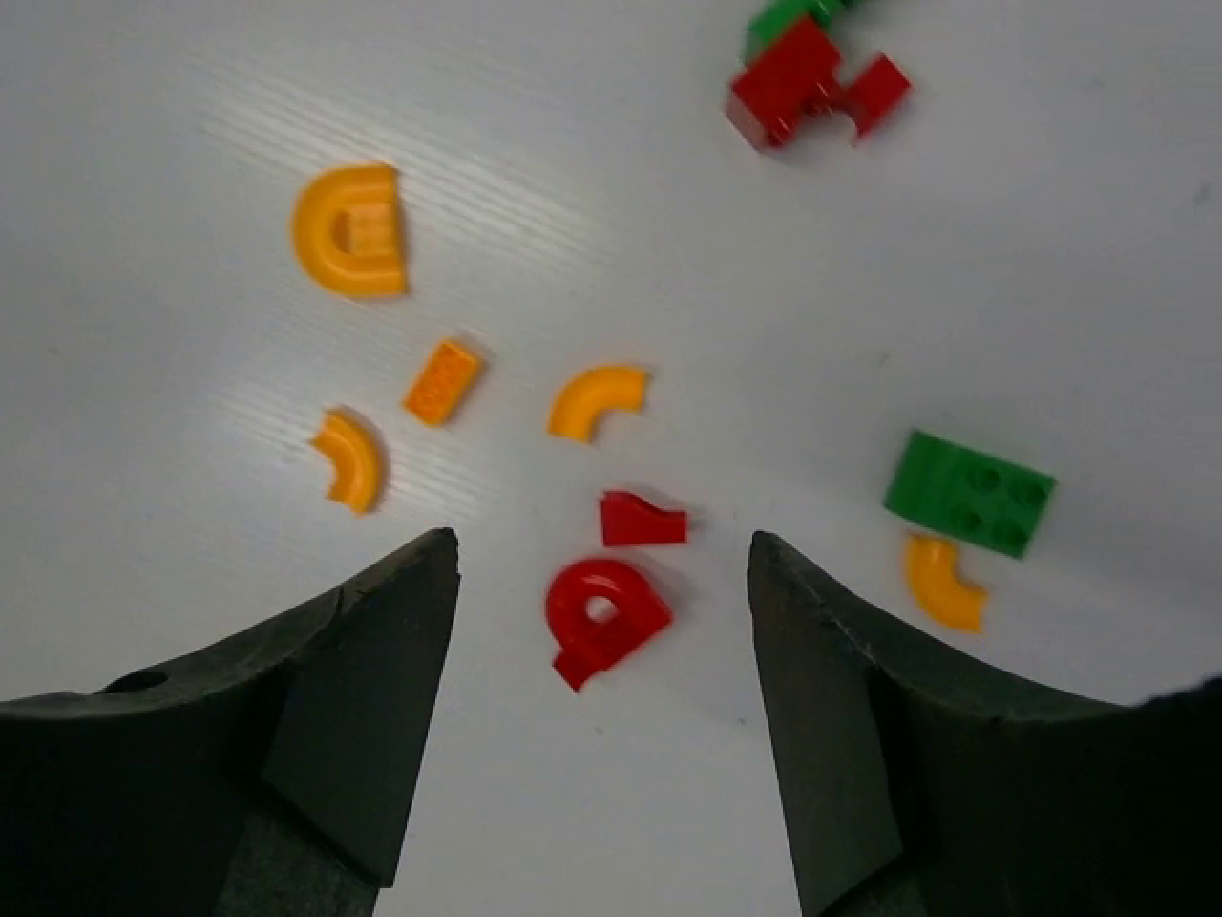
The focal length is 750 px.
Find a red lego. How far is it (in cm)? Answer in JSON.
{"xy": [631, 520], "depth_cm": 27.8}
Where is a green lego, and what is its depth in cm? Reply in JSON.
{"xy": [986, 501], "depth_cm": 25.8}
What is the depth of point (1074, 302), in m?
0.26
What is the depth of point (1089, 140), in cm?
25.5
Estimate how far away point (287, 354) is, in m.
0.29
